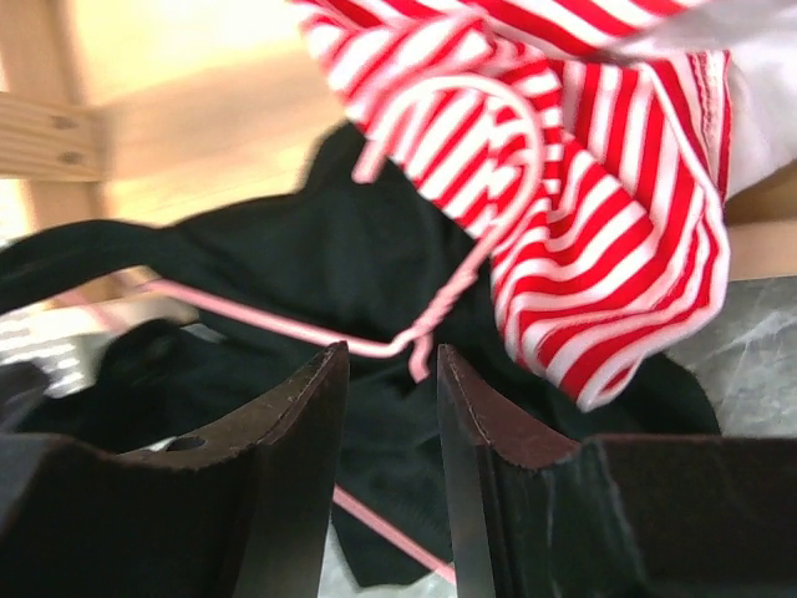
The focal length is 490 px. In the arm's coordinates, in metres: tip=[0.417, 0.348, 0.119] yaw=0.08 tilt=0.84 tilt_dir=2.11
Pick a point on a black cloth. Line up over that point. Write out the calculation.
Black cloth: pixel (324, 262)
Where the gripper would land: (434, 335)
Gap right in the picture ≈ -0.045 m
Gap up in the picture ≈ 0.026 m
Picture right, in the arm's axes = (cos(yaw), sin(yaw)) = (cos(0.08), sin(0.08)) = (0.997, 0.080)
Picture up, in the arm's axes = (-sin(yaw), cos(yaw)) = (-0.080, 0.997)
Move = gap right * picture right + gap up * picture up = -0.045 * (0.997, 0.080) + 0.026 * (-0.080, 0.997) = (-0.047, 0.022) m
Goal = tip + move = (0.417, 0.348) + (-0.047, 0.022) = (0.370, 0.370) m
Distance to move = sqrt((-0.047)^2 + 0.022^2) = 0.052 m
Lined up to begin with (within 0.02 m)? 0.052 >= 0.02, so no
